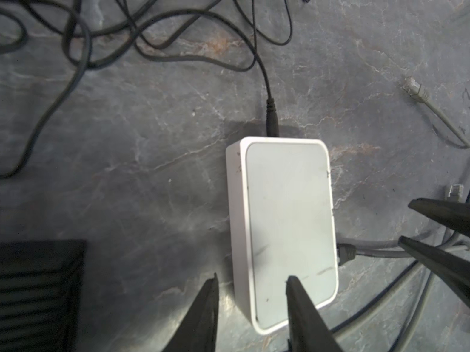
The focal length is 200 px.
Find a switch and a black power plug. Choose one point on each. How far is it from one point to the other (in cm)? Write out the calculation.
Switch: pixel (286, 223), depth ≈ 12.1 cm
Black power plug: pixel (272, 121), depth ≈ 13.9 cm
Difference across the image ≈ 6.2 cm
Depth difference = 13.9 - 12.1 = 1.8 cm
Total distance = √(difference across the image² + depth difference²) = √(6.2² + 1.8²) = 6.5 cm
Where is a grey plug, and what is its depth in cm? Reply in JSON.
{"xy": [347, 251], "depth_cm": 16.2}
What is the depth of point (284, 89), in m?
0.15
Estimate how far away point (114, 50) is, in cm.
10.3
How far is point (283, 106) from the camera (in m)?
0.15
